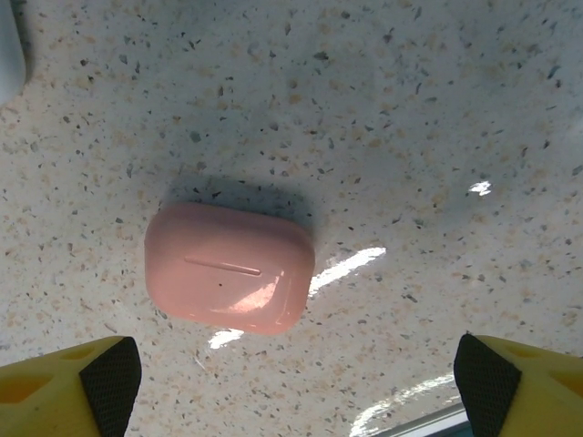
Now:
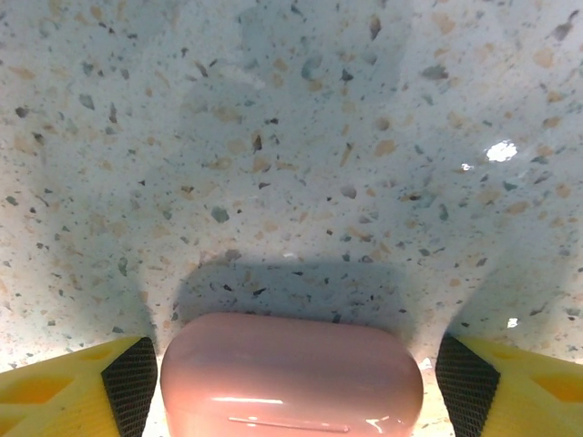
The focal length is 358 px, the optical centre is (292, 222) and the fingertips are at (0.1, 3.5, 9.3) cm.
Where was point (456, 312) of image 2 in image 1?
[344, 218]
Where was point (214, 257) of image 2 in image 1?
[189, 167]
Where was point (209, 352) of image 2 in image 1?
[177, 221]
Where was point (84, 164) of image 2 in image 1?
[115, 97]
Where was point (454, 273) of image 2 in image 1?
[340, 188]
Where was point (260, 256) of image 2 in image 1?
[218, 167]
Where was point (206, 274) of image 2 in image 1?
[183, 179]
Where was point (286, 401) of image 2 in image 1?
[223, 253]
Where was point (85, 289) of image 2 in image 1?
[102, 186]
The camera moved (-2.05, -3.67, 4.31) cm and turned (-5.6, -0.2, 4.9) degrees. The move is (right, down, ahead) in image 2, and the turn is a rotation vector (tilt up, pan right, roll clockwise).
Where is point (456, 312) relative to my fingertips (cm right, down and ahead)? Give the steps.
In image 1: (344, 218)
Lens distortion: small
Corrected for the turn = (344, 218) rotated by (5.6, 0.2, -4.9) degrees = (344, 178)
Parallax in y = 178 - 312 = -134 px
Pixels from centre = 178 - 222 = -44 px
Depth = (focal length * move down - pixels from centre * move ahead) / parallax = (358 * (-3.67) - (-44) * 4.31) / (-134) = (-1313.86 - (-189.64)) / (-134) = -1124.22 / (-134) = 8.4 cm
Right of the camera = (x - centre x) * depth / focal length = (456 - 292) * 8.4 / 358 = 3.8 cm
Down from the camera = (y - centre y) * depth / focal length = (312 - 222) * 8.4 / 358 = 2.1 cm
Offset = (right, down, depth) - fingertips = (3.8, 2.1, 8.4) - (0.1, 3.5, 9.3) = (3.7, -1.4, -0.9) cm
Would closing now pinch that exact spot? maybe
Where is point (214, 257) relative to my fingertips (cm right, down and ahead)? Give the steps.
In image 1: (189, 167)
Lens distortion: small
Corrected for the turn = (189, 167) rotated by (5.6, 0.2, -4.9) degrees = (183, 140)
Parallax in y = 140 - 257 = -117 px
Pixels from centre = 140 - 222 = -82 px
Depth = (focal length * move down - pixels from centre * move ahead) / parallax = (358 * (-3.67) - (-82) * 4.31) / (-117) = (-1313.86 - (-353.42)) / (-117) = -960.44 / (-117) = 8.2 cm
Right of the camera = (x - centre x) * depth / focal length = (214 - 292) * 8.2 / 358 = -1.8 cm
Down from the camera = (y - centre y) * depth / focal length = (257 - 222) * 8.2 / 358 = 0.8 cm
Offset = (right, down, depth) - fingertips = (-1.8, 0.8, 8.2) - (0.1, 3.5, 9.3) = (-1.9, -2.7, -1.1) cm
Would closing now pinch that exact spot? no
